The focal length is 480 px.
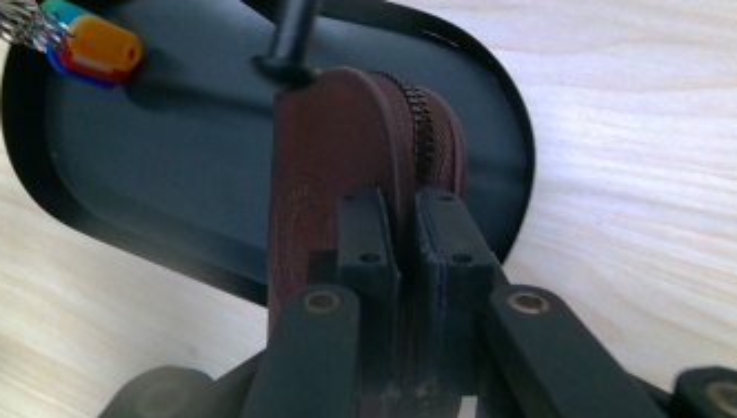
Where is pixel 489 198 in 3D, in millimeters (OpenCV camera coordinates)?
(58, -5, 234)

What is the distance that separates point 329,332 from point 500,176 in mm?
184

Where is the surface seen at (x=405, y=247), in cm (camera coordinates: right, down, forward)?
(0.7, 0.8, 9.8)

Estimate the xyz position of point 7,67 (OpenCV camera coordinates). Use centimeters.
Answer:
(-20.8, -8.1, 26.7)

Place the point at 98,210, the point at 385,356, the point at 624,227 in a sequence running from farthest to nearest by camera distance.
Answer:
the point at 98,210, the point at 624,227, the point at 385,356

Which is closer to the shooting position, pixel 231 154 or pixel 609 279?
pixel 609 279

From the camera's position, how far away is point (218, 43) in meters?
0.265

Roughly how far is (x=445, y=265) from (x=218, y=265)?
21.6 centimetres

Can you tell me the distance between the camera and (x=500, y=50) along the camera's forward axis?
0.231 meters

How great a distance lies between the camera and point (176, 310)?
27.6 cm

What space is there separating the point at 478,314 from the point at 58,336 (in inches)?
12.21

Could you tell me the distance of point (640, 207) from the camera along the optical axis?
22.0 cm

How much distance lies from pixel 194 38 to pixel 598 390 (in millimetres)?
274

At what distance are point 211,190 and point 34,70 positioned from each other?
0.138m

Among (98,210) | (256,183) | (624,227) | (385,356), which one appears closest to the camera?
(385,356)

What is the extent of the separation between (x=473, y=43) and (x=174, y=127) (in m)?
0.171

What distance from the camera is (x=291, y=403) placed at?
0.052m

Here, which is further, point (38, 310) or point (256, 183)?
point (38, 310)

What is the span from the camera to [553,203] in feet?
0.749

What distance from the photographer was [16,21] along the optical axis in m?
0.216

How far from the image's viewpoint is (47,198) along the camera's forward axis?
271mm

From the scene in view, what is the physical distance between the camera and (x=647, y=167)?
0.717ft

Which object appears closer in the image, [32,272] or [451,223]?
[451,223]
